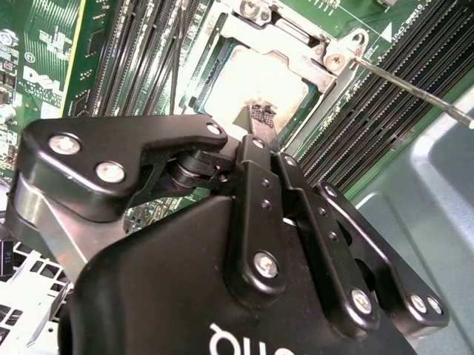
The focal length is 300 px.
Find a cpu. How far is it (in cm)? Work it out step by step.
Pixel: (248, 82)
Endpoints: (218, 75), (296, 111)
Size in the image = sqrt((296 - 218)^2 + (111 - 75)^2) = 86 px
Actual size: about 4.3 cm
Depth = focal length * actual size / size in the image = 300 * 4.3 / 86 = 15.0 cm
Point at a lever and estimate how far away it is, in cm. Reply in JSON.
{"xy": [415, 92], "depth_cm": 9.9}
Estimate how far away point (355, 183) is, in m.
0.181
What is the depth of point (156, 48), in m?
0.141
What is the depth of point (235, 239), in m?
0.075
